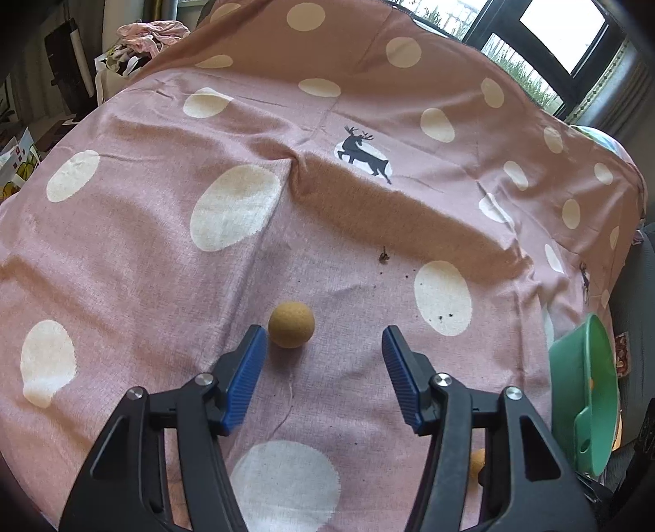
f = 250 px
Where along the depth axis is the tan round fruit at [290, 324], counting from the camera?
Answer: 130 millimeters
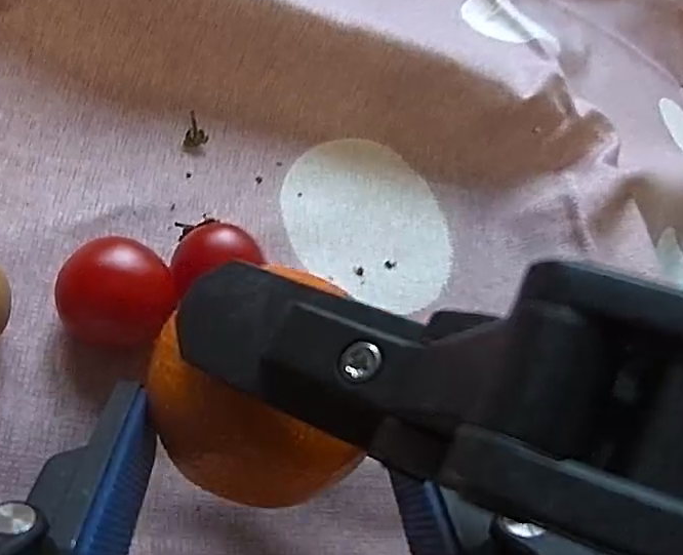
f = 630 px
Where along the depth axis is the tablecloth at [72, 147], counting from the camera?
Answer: 172 millimeters
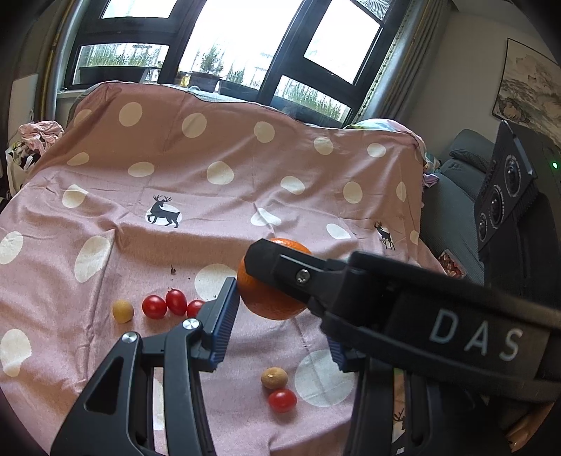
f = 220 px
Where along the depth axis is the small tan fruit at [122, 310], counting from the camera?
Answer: 170 millimeters
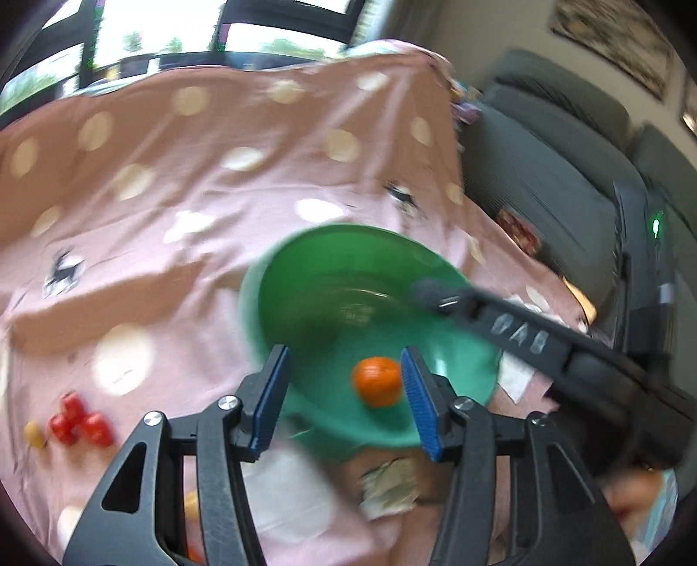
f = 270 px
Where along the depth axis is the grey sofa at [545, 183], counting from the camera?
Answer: 523 millimeters
